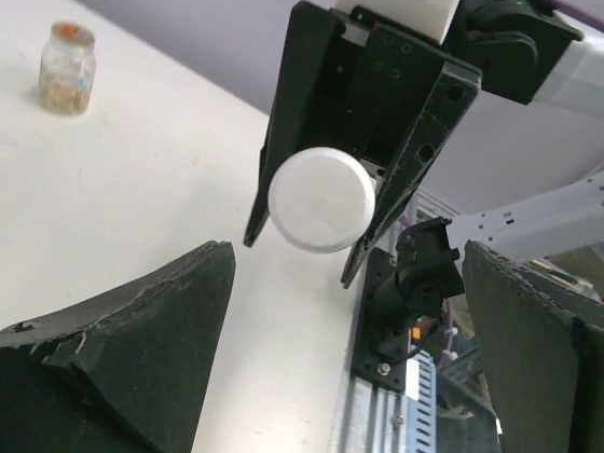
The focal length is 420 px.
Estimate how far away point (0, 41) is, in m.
0.504
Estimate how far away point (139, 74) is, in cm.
59.3
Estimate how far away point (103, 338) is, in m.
0.072
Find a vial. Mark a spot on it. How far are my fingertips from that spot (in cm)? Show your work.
Where the fingertips would meet: at (345, 249), depth: about 14.9 cm
Vial: at (68, 59), depth: about 44.3 cm
Ahead = object depth - fingertip depth = 44.3 - 14.9 = 29.4 cm
Right of the fingertips: about -29.4 cm
Down from the fingertips: about -16.5 cm
Straight-line distance = sqrt(ahead^2 + right^2 + down^2) = sqrt(29.4^2 + (-29.4)^2 + (-16.5)^2) = 44.7 cm
